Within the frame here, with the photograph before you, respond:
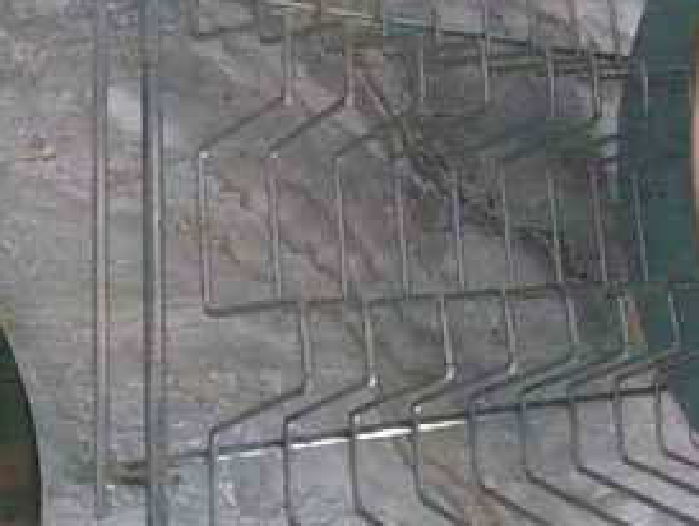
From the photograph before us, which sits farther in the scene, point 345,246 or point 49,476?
point 345,246

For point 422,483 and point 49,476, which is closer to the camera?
point 49,476

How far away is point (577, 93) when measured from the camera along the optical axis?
459mm

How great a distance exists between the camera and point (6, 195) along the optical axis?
0.32m

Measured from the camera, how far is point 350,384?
1.240ft

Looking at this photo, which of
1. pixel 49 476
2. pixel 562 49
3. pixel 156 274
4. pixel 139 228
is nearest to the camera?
pixel 156 274

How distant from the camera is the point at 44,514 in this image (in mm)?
318

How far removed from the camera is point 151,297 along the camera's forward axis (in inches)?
8.81

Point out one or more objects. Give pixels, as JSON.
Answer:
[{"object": "wire rack", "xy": [376, 57]}, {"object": "pale teal plate", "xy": [667, 187]}]

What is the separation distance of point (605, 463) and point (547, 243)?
0.322 ft

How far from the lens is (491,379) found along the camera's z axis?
412 millimetres

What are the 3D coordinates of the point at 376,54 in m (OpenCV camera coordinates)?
(0.011, -0.085, 0.402)

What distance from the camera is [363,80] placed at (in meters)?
0.40

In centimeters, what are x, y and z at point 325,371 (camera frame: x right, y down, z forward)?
(-0.8, 3.9, 37.4)

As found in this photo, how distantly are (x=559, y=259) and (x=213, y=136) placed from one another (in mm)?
165

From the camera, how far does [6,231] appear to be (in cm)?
32.2

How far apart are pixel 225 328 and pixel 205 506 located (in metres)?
0.06

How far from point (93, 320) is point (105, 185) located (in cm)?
4.4
